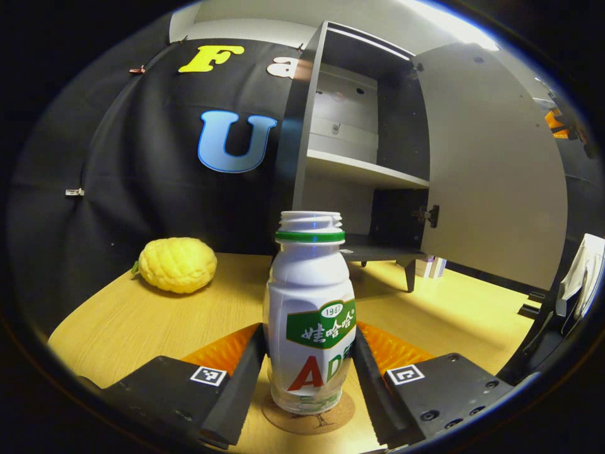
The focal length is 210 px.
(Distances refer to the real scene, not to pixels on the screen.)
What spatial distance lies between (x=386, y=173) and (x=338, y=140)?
13.82 inches

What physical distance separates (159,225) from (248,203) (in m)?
0.387

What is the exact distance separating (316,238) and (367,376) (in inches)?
3.29

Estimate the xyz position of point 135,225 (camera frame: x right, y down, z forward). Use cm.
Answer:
(-69.1, -1.1, 62.5)

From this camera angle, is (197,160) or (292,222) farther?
(197,160)

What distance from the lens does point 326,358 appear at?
0.085 m

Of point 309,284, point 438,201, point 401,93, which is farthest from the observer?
point 401,93

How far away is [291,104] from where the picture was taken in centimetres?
49.5

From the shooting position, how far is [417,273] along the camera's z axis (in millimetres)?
671

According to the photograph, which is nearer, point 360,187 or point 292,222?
point 292,222

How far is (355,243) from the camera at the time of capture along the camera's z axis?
53.5 cm

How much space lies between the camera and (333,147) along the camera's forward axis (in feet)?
2.196

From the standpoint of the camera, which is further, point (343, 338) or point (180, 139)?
point (180, 139)

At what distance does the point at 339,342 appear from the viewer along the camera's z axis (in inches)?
3.57

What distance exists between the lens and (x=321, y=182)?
0.653 metres

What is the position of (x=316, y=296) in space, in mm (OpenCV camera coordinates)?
(7, 37, 89)

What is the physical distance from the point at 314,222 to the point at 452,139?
529 mm

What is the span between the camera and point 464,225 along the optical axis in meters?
0.351

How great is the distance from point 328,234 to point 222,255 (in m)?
0.717

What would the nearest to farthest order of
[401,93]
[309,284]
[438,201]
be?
[309,284] < [438,201] < [401,93]

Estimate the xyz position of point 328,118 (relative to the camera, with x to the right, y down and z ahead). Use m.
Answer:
(0.096, -0.458, 0.649)

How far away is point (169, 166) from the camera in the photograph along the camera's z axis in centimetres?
63.3

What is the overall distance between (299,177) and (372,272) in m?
0.511
